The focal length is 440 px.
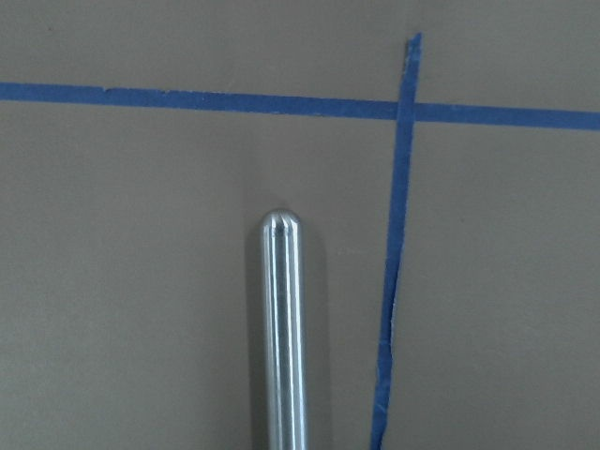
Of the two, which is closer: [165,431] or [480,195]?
[480,195]

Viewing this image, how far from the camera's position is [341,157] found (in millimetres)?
245

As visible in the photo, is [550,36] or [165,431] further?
[165,431]

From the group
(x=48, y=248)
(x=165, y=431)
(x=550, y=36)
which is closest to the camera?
(x=550, y=36)

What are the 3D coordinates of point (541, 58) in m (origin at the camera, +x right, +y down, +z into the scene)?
(0.130, -0.091, 0.235)

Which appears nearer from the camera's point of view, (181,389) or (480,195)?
(480,195)

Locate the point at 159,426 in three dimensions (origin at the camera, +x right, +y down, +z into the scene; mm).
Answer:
(-89, 126, 277)

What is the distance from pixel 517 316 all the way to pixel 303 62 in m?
0.193

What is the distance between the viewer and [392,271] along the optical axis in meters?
0.257

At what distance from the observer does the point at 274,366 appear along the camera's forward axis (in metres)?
0.256

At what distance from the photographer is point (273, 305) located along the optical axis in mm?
253

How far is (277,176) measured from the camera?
0.247 m

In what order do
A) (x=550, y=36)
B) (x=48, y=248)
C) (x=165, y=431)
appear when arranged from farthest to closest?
1. (x=165, y=431)
2. (x=48, y=248)
3. (x=550, y=36)

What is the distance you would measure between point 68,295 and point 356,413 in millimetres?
190

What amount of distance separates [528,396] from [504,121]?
16.9 cm

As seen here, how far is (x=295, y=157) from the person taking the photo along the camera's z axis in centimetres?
24.5

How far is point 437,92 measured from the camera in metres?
0.238

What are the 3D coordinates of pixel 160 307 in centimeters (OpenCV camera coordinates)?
(-8.4, 4.8, 26.3)

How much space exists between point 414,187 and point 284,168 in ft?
0.245

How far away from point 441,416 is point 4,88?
32.1cm

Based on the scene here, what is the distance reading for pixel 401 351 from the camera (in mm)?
266

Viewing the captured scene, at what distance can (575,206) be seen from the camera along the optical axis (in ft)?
0.817

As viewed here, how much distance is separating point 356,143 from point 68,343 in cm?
21.2
